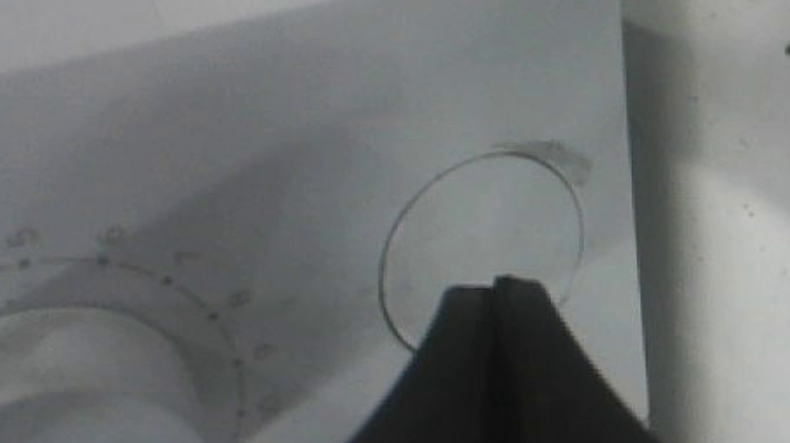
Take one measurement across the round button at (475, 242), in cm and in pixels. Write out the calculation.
Real span ~ 3.4 cm
Edges: (380, 272), (580, 210)
Span in the image = sqrt((580 - 380)**2 + (272 - 210)**2) = 209 px
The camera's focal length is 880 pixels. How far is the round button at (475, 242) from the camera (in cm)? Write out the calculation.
Depth = focal length * real span / span in the image = 880 * 3.4 / 209 = 14.3 cm
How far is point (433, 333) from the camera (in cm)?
9.9
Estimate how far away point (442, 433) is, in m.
0.079
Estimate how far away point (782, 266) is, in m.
0.145
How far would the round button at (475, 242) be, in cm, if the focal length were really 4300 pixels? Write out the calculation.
Depth = focal length * real span / span in the image = 4300 * 3.4 / 209 = 70.0 cm
